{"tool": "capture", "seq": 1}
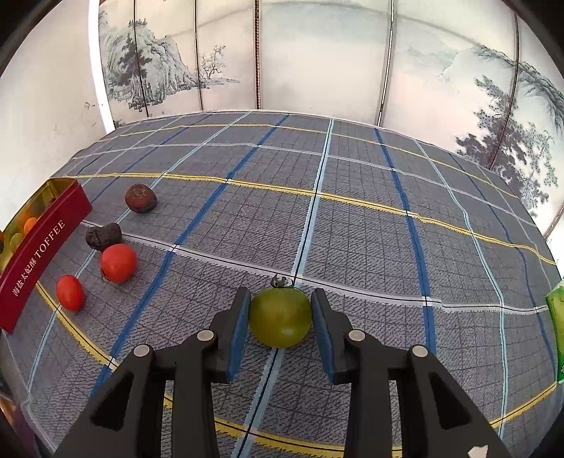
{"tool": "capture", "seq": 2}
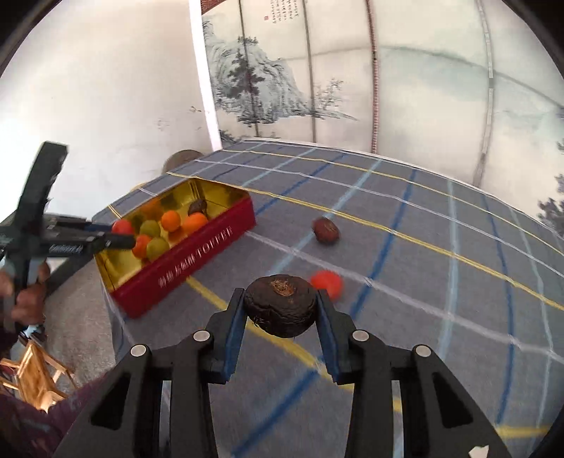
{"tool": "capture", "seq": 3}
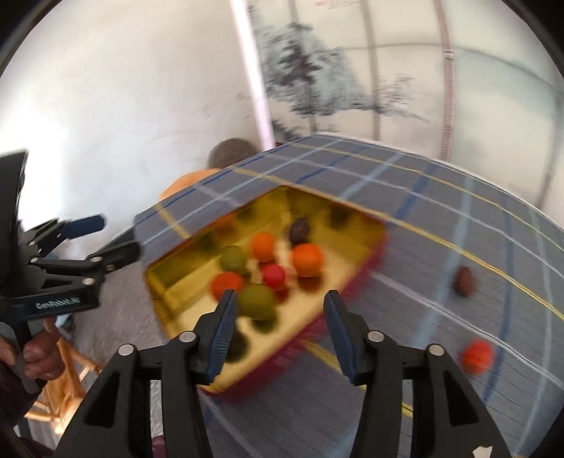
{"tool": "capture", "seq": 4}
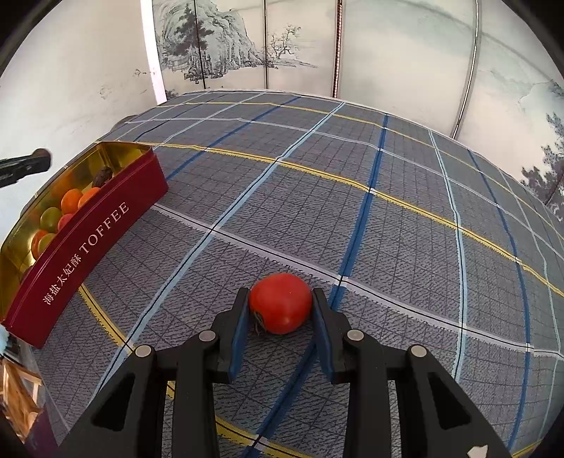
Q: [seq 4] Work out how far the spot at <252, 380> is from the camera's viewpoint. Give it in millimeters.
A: About 96 mm
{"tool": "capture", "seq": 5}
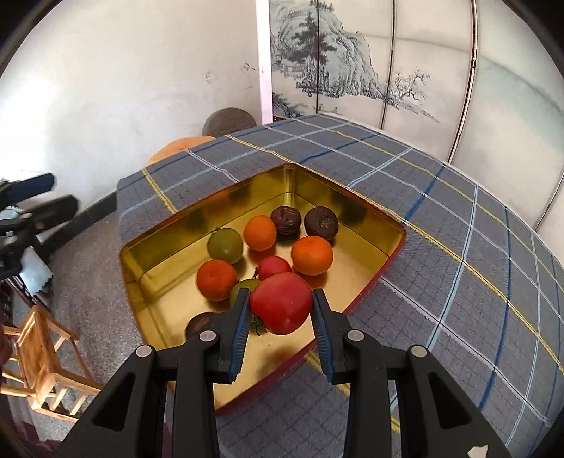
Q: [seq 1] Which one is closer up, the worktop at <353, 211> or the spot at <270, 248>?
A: The spot at <270, 248>
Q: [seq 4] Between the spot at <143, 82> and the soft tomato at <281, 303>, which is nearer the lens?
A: The soft tomato at <281, 303>
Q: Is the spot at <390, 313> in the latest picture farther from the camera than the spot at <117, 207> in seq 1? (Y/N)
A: N
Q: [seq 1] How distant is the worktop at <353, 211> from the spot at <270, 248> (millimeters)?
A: About 94 mm
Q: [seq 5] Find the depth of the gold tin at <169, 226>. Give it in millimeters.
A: About 204 mm
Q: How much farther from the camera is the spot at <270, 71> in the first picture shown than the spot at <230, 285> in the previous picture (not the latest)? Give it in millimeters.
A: 528 mm
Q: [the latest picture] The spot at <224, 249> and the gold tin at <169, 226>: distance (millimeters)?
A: About 66 mm
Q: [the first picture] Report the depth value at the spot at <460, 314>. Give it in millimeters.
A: About 123 mm
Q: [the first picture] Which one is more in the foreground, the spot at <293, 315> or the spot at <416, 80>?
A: The spot at <293, 315>
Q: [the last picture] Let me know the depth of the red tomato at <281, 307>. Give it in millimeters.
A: About 95 mm
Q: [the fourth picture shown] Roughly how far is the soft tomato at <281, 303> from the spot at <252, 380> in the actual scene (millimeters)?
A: About 47 mm
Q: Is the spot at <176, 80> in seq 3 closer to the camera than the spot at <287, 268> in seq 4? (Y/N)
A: N
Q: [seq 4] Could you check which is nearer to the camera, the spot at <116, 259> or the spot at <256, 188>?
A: The spot at <116, 259>
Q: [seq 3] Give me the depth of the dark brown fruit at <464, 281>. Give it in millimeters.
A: About 168 mm
